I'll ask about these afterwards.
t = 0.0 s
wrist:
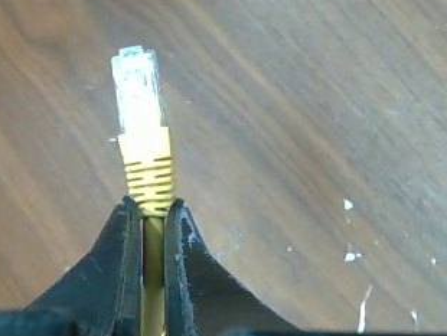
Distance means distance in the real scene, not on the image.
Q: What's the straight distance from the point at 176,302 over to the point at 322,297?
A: roughly 22.0 centimeters
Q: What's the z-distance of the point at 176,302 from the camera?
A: Its depth is about 8.6 centimeters.
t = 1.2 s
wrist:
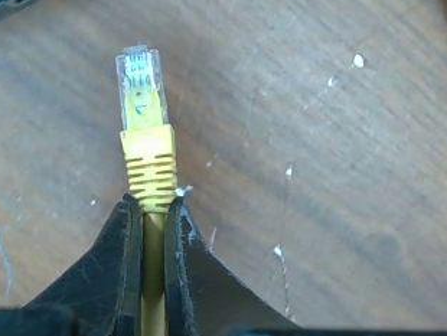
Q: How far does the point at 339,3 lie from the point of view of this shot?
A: The depth is 18.5 centimeters.
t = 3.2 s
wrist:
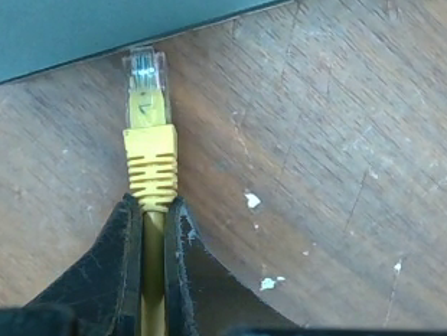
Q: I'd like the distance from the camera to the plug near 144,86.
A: Approximately 14.2 centimeters.
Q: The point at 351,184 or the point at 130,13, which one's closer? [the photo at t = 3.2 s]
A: Going with the point at 130,13.
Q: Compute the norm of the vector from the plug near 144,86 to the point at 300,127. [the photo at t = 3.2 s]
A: Approximately 4.7 centimeters.
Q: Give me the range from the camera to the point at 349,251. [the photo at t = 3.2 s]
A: The depth is 17.1 centimeters.
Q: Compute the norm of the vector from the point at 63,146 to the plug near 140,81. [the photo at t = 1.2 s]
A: Around 5.7 centimeters, point to point.
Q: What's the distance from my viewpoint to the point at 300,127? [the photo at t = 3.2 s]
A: That's 16.3 centimeters.
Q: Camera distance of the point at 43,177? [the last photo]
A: It's 16.2 centimeters away.
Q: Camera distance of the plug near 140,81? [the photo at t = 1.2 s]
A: The plug near 140,81 sits about 14.3 centimeters away.
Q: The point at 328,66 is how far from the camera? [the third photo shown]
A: Looks like 16.1 centimeters.
